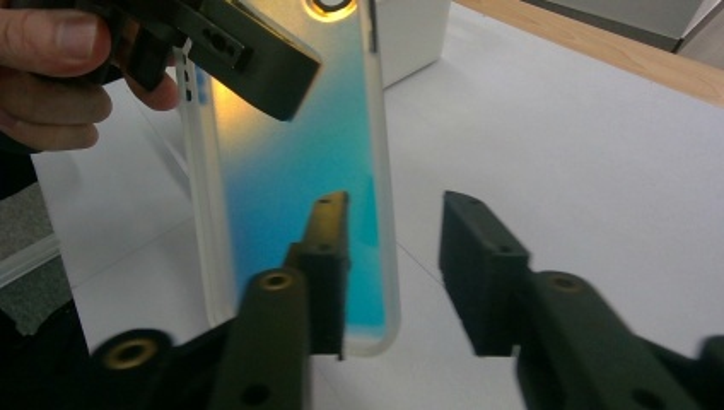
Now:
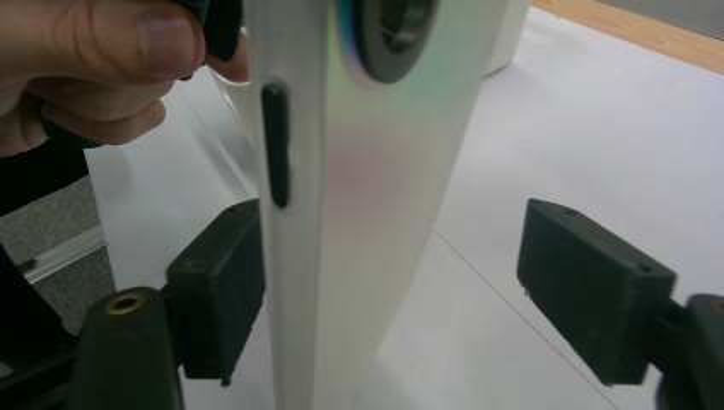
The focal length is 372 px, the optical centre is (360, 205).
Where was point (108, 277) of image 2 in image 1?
[66, 285]
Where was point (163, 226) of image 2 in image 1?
[114, 222]
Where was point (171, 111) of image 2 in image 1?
[118, 110]
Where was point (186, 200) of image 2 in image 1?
[137, 197]
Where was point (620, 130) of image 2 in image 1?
[530, 117]
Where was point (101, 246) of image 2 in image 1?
[57, 254]
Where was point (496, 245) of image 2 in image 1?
[418, 222]
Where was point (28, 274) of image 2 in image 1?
out of view
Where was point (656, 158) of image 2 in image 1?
[557, 140]
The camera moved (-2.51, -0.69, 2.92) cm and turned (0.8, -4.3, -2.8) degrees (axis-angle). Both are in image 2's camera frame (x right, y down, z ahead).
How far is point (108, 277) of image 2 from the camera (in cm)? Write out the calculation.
In image 1: (66, 285)
Lens distortion: small
Without the rotation = (66, 285) rotated by (-0.8, 4.3, 2.8) degrees = (105, 273)
Shift in y = 273 − 277 = -4 px, too small to triangulate
Depth ≈ 108.6 cm
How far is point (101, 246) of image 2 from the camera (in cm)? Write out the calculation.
In image 1: (57, 254)
Lens distortion: small
Without the rotation = (57, 254) rotated by (-0.8, 4.3, 2.8) degrees = (98, 243)
Shift in x = 98 − 101 = -3 px, too small to triangulate
Depth ≈ 115.5 cm
